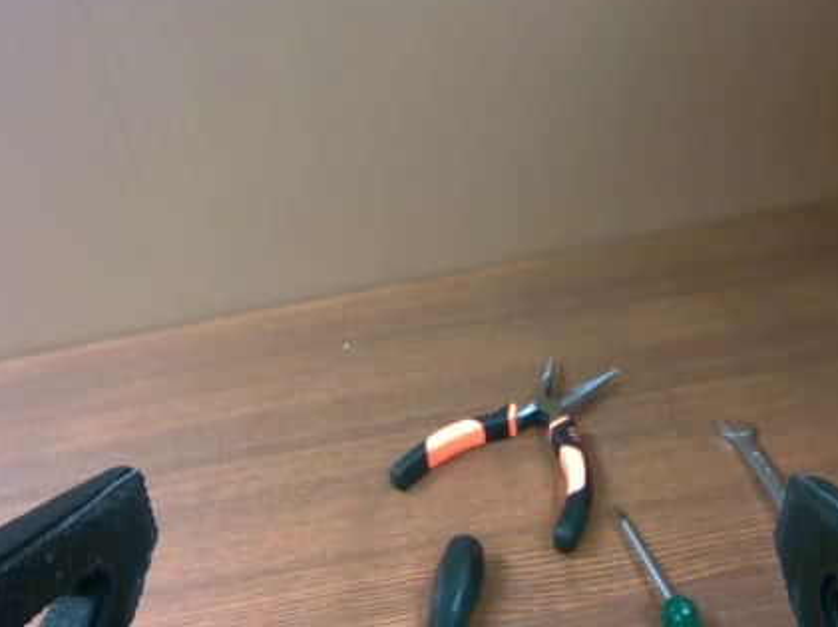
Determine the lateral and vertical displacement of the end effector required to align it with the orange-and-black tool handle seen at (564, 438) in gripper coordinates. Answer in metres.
It's 0.056 meters right and 0.173 meters down.
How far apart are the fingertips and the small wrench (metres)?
Looks like 0.326 meters.
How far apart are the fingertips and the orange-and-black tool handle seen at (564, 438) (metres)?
Looks like 0.289 meters.
